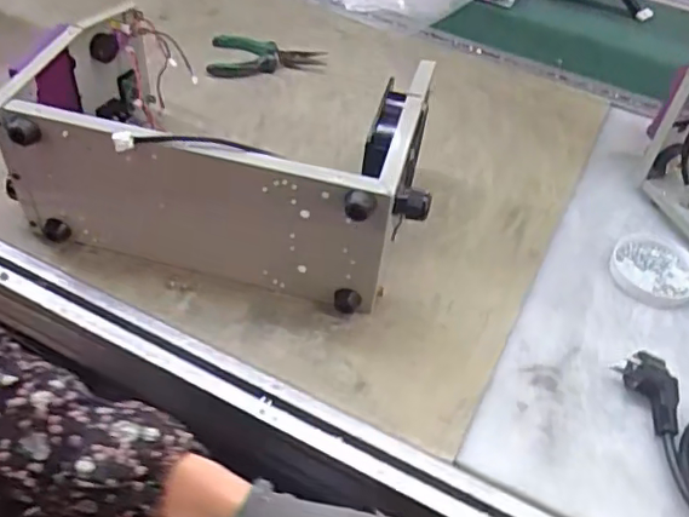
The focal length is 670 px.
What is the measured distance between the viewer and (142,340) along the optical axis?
23.34 inches

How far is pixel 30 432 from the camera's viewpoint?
382 mm

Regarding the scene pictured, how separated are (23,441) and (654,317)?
566 mm

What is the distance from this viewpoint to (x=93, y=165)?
585 mm

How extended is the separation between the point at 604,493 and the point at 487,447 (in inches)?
3.76

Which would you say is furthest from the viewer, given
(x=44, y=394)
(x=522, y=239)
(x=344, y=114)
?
(x=344, y=114)

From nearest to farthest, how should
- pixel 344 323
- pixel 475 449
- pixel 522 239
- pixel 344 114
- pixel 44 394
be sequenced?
pixel 44 394
pixel 475 449
pixel 344 323
pixel 522 239
pixel 344 114

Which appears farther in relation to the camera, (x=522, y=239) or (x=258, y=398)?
(x=522, y=239)

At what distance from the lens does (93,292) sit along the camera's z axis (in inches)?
24.69

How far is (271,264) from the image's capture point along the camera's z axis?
621 mm

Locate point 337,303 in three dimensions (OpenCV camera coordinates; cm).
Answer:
(-0.7, 4.2, 62.9)

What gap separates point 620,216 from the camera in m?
0.76

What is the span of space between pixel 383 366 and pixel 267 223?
0.536 feet

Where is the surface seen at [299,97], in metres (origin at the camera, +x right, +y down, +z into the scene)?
(-0.059, -0.211, 0.885)

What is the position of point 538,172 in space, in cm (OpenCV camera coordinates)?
(23.2, -10.3, 81.1)

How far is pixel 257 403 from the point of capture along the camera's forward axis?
22.08 inches

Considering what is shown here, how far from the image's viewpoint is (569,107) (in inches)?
36.56

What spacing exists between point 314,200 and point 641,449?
34.0cm

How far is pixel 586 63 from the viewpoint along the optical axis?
1.12 meters

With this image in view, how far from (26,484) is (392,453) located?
27.2 centimetres

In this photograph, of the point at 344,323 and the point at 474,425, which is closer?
the point at 474,425

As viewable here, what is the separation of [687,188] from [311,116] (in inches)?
17.81
